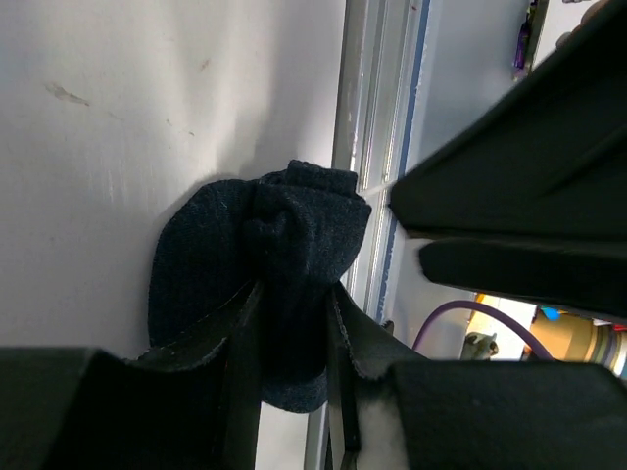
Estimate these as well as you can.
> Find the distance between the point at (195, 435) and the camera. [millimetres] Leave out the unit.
61
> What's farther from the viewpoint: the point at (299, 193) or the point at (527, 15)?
point at (527, 15)
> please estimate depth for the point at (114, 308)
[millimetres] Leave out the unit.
106
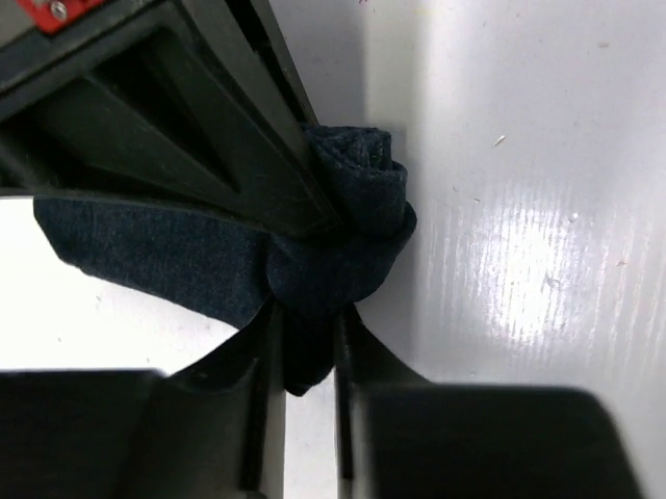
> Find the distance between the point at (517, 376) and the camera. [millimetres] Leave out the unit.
144
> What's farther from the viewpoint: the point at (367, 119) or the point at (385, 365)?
point at (367, 119)
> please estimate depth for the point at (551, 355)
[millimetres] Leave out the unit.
140
